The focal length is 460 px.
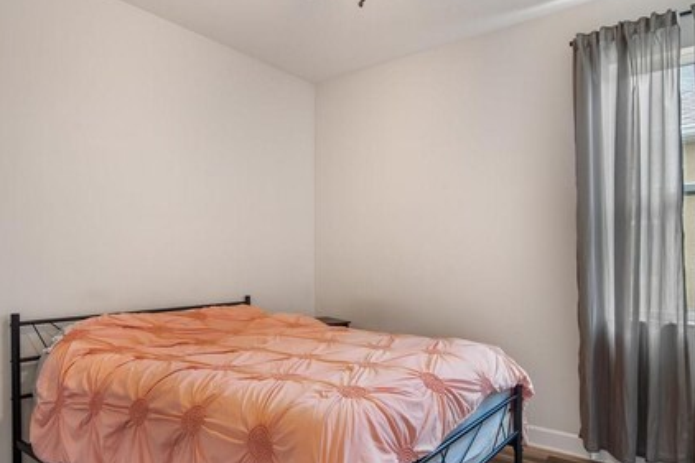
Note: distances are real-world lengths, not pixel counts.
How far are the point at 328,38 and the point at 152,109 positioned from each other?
1348mm

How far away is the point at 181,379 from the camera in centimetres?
167

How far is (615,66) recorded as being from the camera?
8.84 ft

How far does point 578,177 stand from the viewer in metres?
2.71

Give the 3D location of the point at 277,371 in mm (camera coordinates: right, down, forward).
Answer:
(-276, 565, 1812)

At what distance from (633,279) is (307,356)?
1.86 metres

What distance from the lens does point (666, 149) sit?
2.45 meters

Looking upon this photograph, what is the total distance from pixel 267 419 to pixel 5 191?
2065mm

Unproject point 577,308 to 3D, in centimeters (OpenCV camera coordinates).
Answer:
(144, 49, 277)

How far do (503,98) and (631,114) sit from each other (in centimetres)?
86

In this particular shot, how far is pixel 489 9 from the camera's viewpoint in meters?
3.02

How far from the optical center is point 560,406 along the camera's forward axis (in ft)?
9.30

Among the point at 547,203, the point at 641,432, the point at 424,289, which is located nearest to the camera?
the point at 641,432

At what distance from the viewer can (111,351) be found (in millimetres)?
2130

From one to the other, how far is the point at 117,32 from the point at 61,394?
218 cm

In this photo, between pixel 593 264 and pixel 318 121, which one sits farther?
pixel 318 121

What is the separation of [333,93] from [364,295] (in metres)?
1.84

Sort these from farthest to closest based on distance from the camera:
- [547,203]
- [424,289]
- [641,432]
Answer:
[424,289] → [547,203] → [641,432]

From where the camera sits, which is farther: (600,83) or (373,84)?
(373,84)

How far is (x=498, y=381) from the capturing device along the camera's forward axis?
2.02 m

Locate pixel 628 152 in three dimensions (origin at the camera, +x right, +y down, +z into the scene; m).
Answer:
(1.59, -0.44, 2.57)

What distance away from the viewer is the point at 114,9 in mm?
3006
